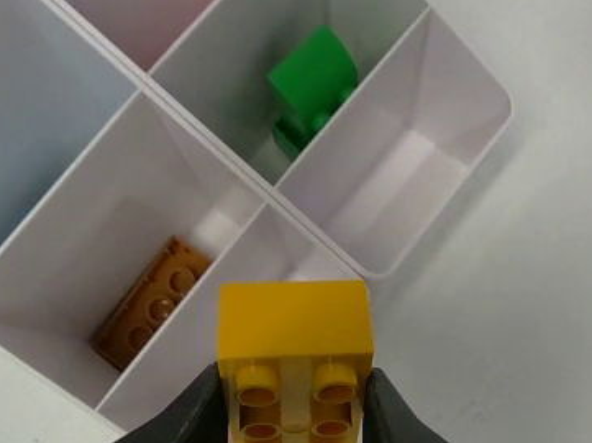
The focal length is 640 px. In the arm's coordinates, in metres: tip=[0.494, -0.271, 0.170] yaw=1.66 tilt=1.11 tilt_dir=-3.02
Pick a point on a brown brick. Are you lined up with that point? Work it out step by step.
Brown brick: pixel (148, 302)
Going straight down, the gripper lands at: (296, 380)
Error right in the picture ≈ -0.085 m
Error up in the picture ≈ 0.050 m
Picture right, in the arm's axes = (cos(yaw), sin(yaw)) = (cos(1.66), sin(1.66)) = (-0.089, 0.996)
Picture up, in the arm's axes = (-sin(yaw), cos(yaw)) = (-0.996, -0.089)
Move = error right · picture right + error up · picture up = -0.085 · (-0.089, 0.996) + 0.050 · (-0.996, -0.089) = (-0.042, -0.089) m
Goal = tip + move = (0.494, -0.271) + (-0.042, -0.089) = (0.452, -0.360) m
Length of the move = √((-0.042)² + (-0.089)²) = 0.098 m
Lined up (within 0.02 m)? 0.098 ≥ 0.02, so no
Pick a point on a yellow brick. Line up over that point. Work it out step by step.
Yellow brick: pixel (296, 351)
Going straight down, the gripper lands at: (296, 380)
Error right in the picture ≈ 0.002 m
Error up in the picture ≈ 0.003 m
Picture right, in the arm's axes = (cos(yaw), sin(yaw)) = (cos(1.66), sin(1.66)) = (-0.089, 0.996)
Picture up, in the arm's axes = (-sin(yaw), cos(yaw)) = (-0.996, -0.089)
Move = error right · picture right + error up · picture up = 0.002 · (-0.089, 0.996) + 0.003 · (-0.996, -0.089) = (-0.003, 0.002) m
Goal = tip + move = (0.494, -0.271) + (-0.003, 0.002) = (0.491, -0.269) m
Length of the move = √((-0.003)² + 0.002²) = 0.004 m
Already lined up (within 0.02 m)? 0.004 < 0.02, so yes
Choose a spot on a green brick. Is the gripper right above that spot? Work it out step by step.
Green brick: pixel (312, 79)
Going straight down, the gripper lands at: (296, 380)
Error right in the picture ≈ -0.005 m (measured in the arm's xy plane; from this camera angle, the point appears right of the landing spot)
Error up in the picture ≈ 0.128 m
Picture right, in the arm's axes = (cos(yaw), sin(yaw)) = (cos(1.66), sin(1.66)) = (-0.089, 0.996)
Picture up, in the arm's axes = (-sin(yaw), cos(yaw)) = (-0.996, -0.089)
Move = error right · picture right + error up · picture up = -0.005 · (-0.089, 0.996) + 0.128 · (-0.996, -0.089) = (-0.127, -0.016) m
Goal = tip + move = (0.494, -0.271) + (-0.127, -0.016) = (0.367, -0.287) m
Length of the move = √((-0.127)² + (-0.016)²) = 0.128 m
Lined up (within 0.02 m)? 0.128 ≥ 0.02, so no
